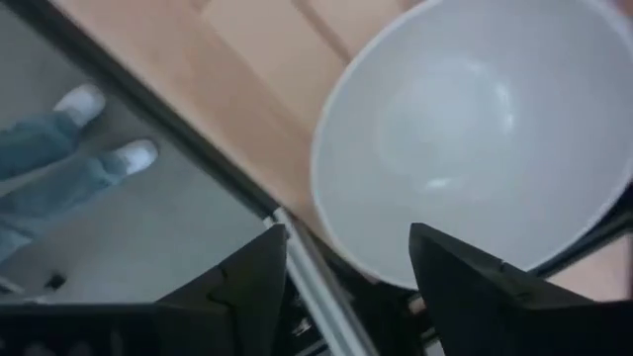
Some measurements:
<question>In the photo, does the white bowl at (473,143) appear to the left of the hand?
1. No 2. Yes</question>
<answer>1</answer>
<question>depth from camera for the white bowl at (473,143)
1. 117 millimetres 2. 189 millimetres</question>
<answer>2</answer>
